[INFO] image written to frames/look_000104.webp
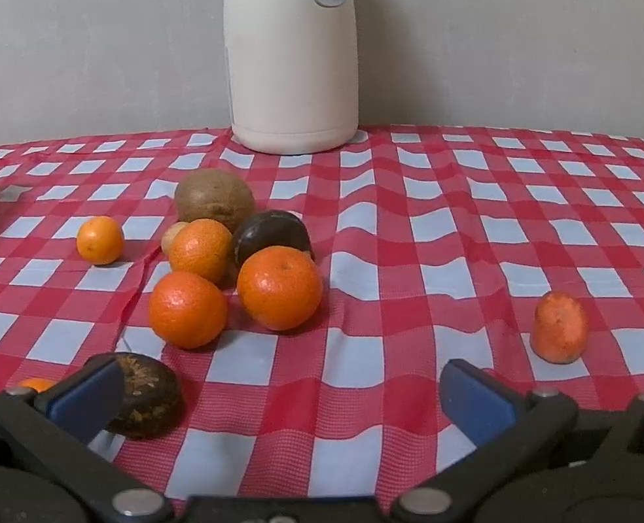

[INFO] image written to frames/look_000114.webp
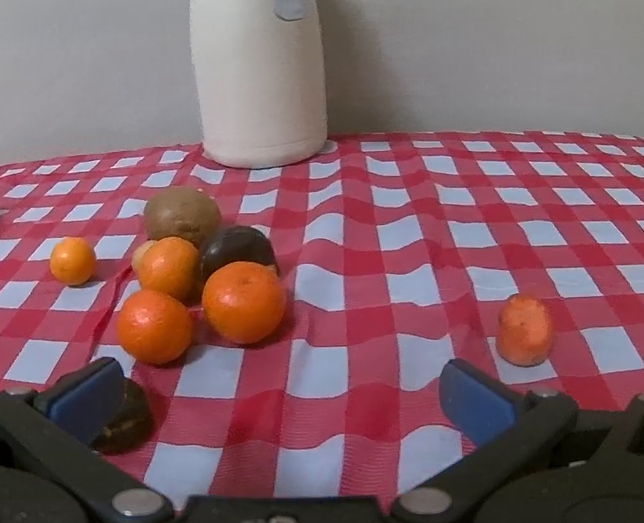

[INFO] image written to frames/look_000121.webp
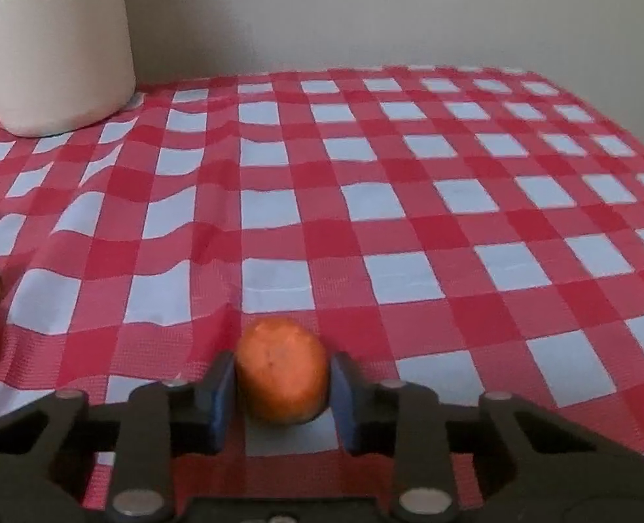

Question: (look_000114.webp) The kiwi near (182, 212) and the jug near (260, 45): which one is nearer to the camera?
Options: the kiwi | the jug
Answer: the kiwi

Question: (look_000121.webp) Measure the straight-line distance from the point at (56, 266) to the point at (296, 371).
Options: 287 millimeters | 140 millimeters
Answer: 140 millimeters

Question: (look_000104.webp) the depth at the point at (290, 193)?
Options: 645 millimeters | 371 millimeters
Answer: 371 millimeters

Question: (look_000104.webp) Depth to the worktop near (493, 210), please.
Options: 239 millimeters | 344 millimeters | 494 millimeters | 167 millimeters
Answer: 344 millimeters

